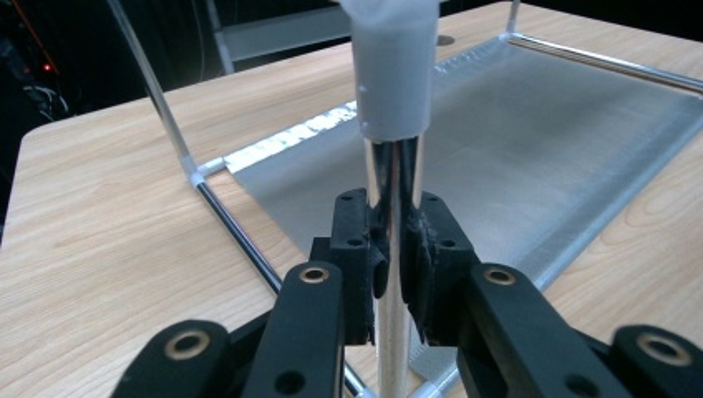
**Question:** How far back is the point at 579,312 relative to the grey plastic sleeve at 393,75, as seen by the camera, in m? Number only.
**Answer:** 0.138

**Question:** Please report the distance between the lens and the point at 455,277. I need it in m. Number only.
**Answer:** 0.077

**Question:** Measure the point at 571,237 to the grey plastic sleeve at 393,75, straight line. I need it in m. Number only.
**Answer:** 0.235

